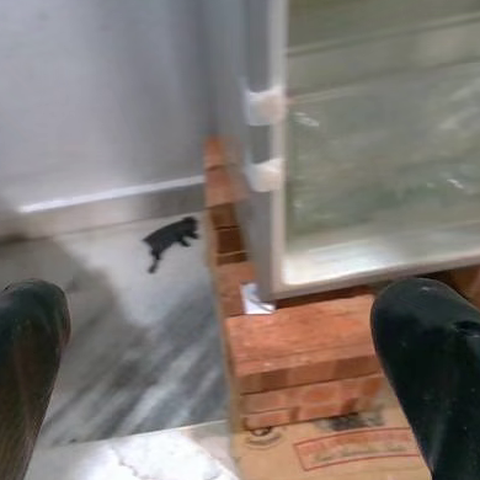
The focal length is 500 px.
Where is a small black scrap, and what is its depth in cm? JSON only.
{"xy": [172, 233], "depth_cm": 106.9}
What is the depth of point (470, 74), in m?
0.563
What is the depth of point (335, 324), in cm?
67.8
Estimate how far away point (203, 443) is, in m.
0.802
